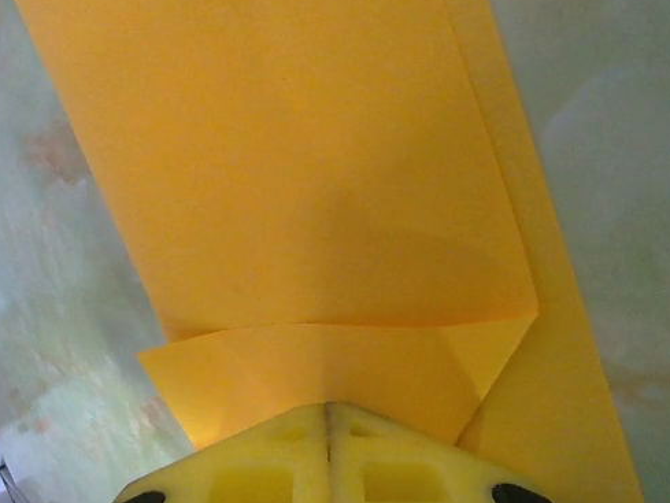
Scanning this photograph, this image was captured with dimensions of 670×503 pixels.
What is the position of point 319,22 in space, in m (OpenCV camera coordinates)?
(-0.002, -0.029, 0.066)

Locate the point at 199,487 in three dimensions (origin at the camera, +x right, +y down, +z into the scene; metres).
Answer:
(-0.017, 0.029, 0.066)

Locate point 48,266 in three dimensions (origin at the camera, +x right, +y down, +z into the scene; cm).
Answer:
(-10.3, 0.5, 18.9)

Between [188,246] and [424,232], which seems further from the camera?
[188,246]

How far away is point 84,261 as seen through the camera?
159mm

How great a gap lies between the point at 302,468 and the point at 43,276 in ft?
0.546

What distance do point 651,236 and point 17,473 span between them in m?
0.614

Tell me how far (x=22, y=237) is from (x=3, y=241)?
0.034 m

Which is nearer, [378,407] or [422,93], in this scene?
[422,93]

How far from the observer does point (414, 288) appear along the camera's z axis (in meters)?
0.072

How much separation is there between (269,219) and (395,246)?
0.083 feet

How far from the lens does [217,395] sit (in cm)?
12.2

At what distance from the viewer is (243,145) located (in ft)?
0.280

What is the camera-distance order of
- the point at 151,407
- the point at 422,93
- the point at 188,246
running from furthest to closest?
the point at 151,407
the point at 188,246
the point at 422,93

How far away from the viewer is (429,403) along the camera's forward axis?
7.8 centimetres

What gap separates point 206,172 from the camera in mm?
95

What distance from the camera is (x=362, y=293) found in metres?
0.079

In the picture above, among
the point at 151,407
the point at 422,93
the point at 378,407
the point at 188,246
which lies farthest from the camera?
the point at 151,407

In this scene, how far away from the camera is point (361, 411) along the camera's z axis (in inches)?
3.42

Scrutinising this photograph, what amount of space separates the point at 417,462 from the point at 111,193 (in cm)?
9.5

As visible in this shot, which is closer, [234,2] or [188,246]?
[234,2]

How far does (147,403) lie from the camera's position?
0.165 meters

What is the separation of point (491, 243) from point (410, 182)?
0.012m
